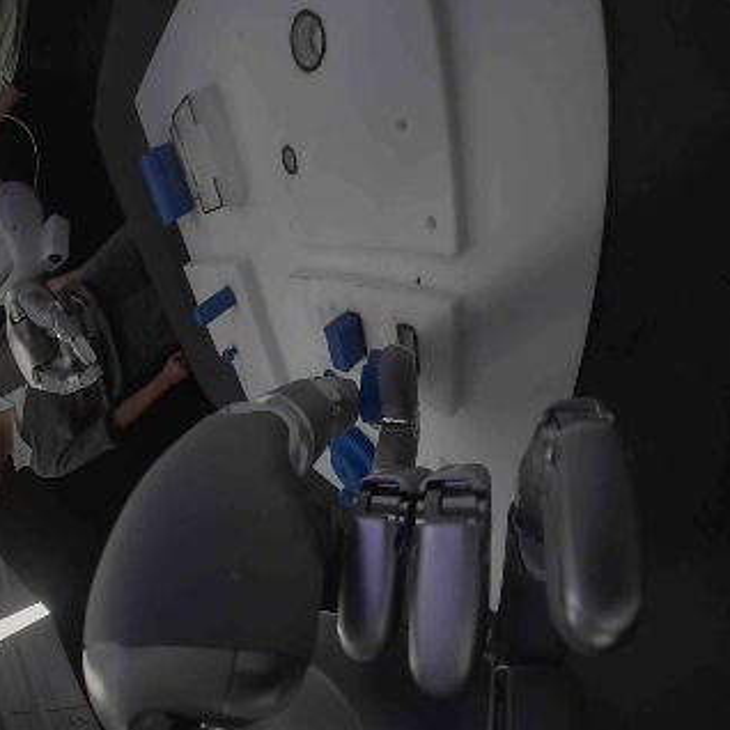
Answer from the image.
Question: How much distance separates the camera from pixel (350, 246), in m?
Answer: 0.152 metres.

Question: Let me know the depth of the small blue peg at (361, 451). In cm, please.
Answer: 23.4 centimetres.

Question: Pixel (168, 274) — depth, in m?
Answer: 0.455 metres.

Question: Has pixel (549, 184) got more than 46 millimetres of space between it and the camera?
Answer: Yes.

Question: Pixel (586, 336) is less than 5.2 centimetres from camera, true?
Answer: No.

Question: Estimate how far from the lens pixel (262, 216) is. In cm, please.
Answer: 20.2 centimetres.

